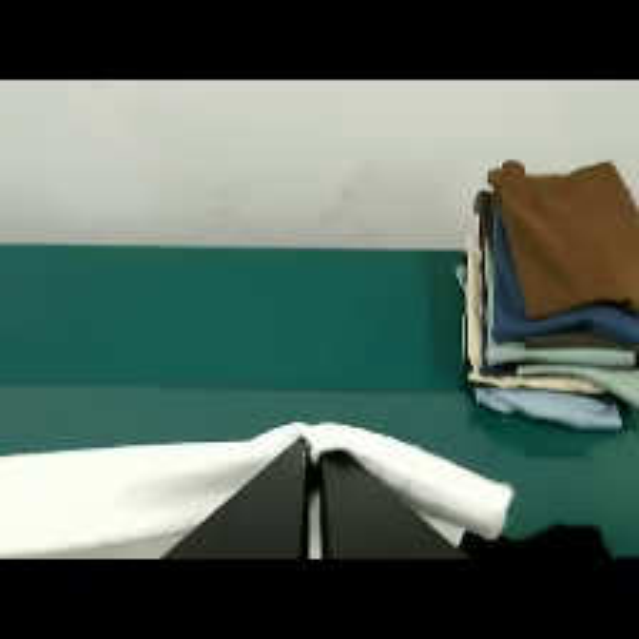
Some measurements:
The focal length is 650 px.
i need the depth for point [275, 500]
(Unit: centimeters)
Roughly 12.5 cm from the viewpoint.
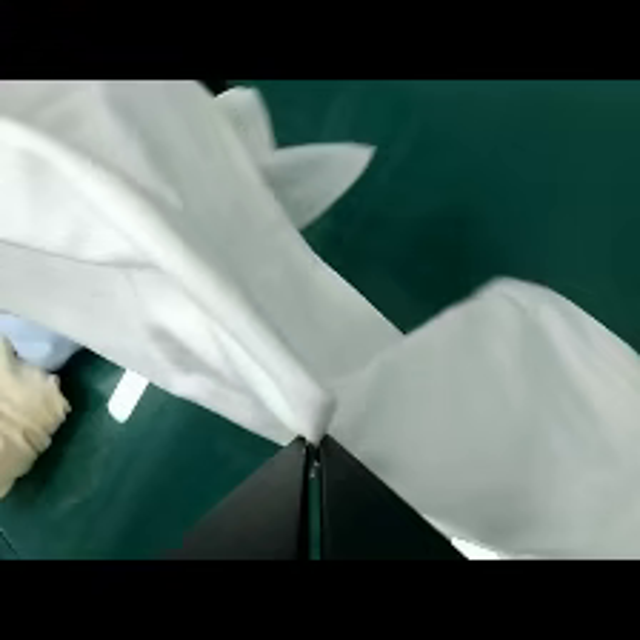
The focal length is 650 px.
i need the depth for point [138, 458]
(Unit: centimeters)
Roughly 60.8 cm from the viewpoint.
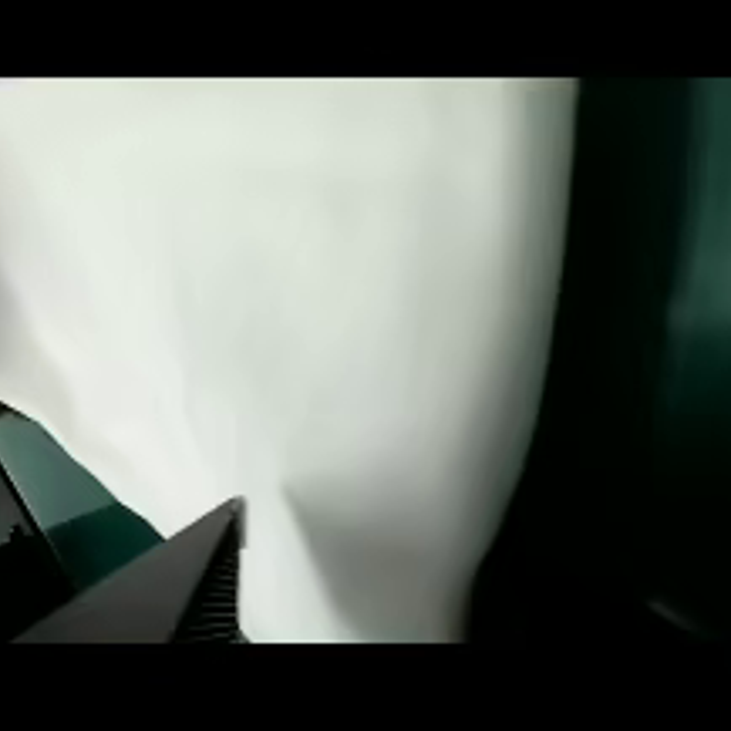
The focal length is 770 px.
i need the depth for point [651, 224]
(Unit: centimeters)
Roughly 10.3 cm from the viewpoint.
